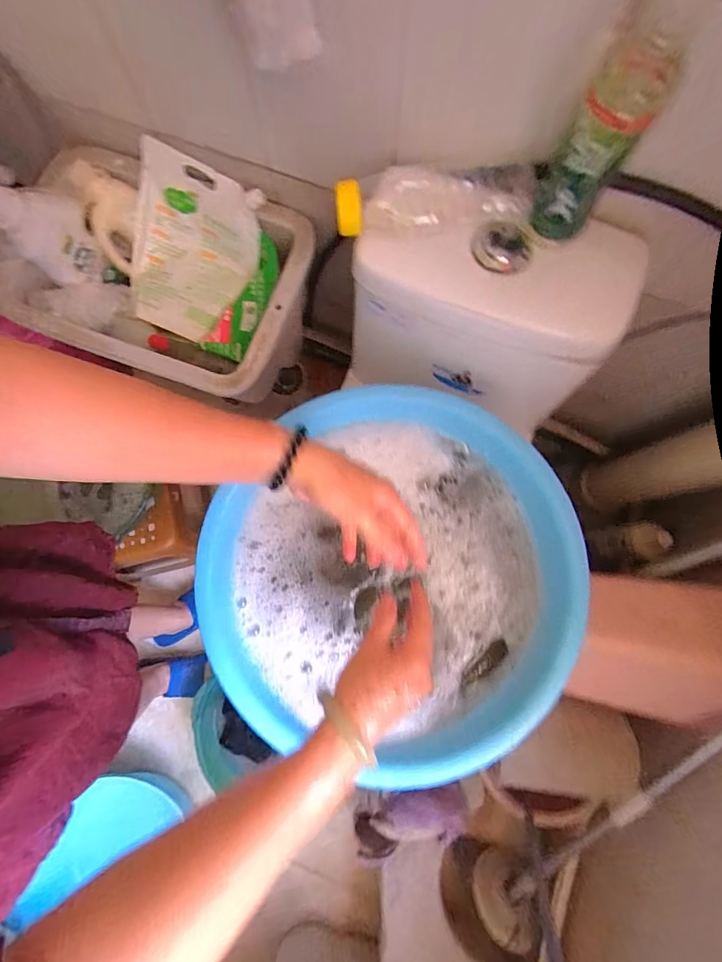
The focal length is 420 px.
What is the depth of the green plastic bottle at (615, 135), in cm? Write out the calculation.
Edges: (662, 35), (546, 240)
Actual span ~ 23.6 cm
Span in the image = sqrt((662 - 546)**2 + (240 - 35)**2) = 236 px
Depth = focal length * actual span / span in the image = 420 * 23.6 / 236 = 42.0 cm
